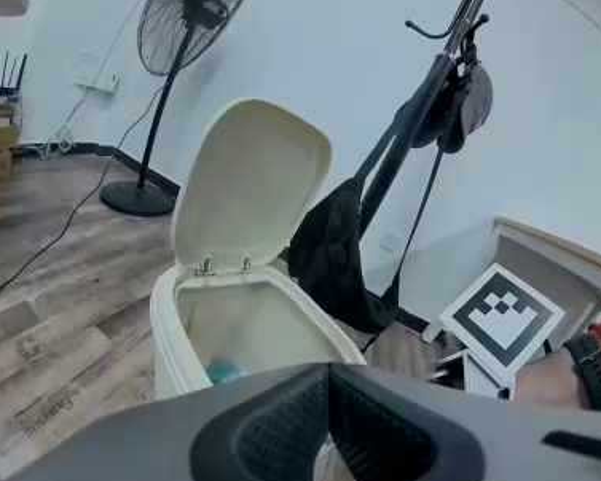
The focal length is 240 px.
The front-to-back separation from the bin at (187, 319) back to the spot at (134, 94) is 1220 millimetres.
The spot at (466, 132) sits deeper in the scene than the spot at (267, 314), by 107 millimetres.
Between the spot at (451, 363) and the spot at (512, 147), the one that comes first in depth is the spot at (451, 363).
Comparing how far the spot at (319, 155) and the spot at (265, 351) are from the camera, the nearer is the spot at (319, 155).
